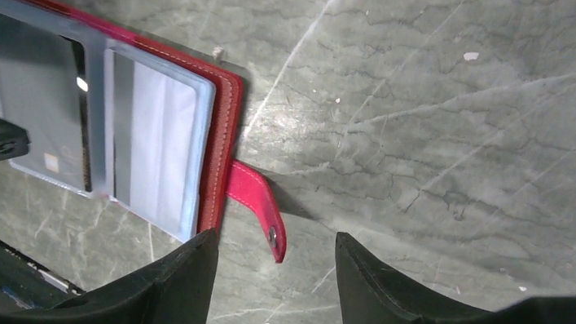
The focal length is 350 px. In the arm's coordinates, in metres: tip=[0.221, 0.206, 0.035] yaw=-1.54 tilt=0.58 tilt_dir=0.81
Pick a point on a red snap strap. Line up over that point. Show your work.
Red snap strap: pixel (261, 204)
Spot straight below the gripper: (299, 208)
Error right in the image ≈ -0.018 m
Error up in the image ≈ 0.002 m
Image right, in the arm's axes = (cos(yaw), sin(yaw)) = (cos(-1.54), sin(-1.54)) = (0.031, -1.000)
Image up, in the arm's axes = (-sin(yaw), cos(yaw)) = (1.000, 0.031)
Move = error right × image right + error up × image up = -0.018 × (0.031, -1.000) + 0.002 × (1.000, 0.031) = (0.001, 0.018) m
Target = tip + move = (0.221, 0.206) + (0.001, 0.018) = (0.222, 0.224) m
Distance to move = √(0.001² + 0.018²) = 0.018 m
Lined up to begin with (within 0.02 m)? 0.018 < 0.02, so yes
